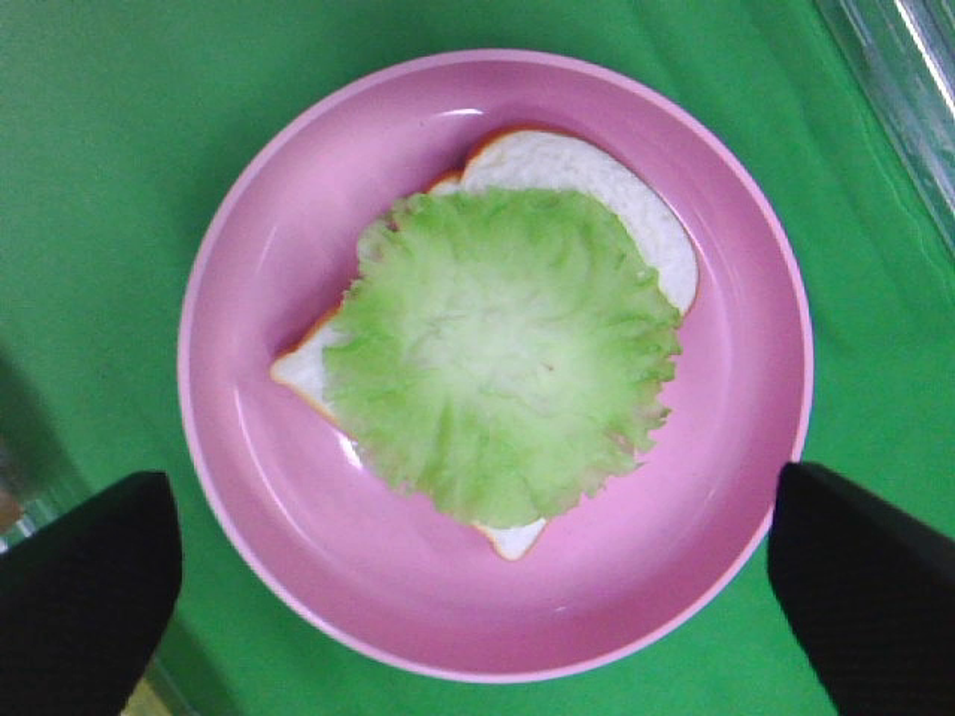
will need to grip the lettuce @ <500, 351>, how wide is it Approximately 112 mm.
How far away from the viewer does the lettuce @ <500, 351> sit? Approximately 245 mm.
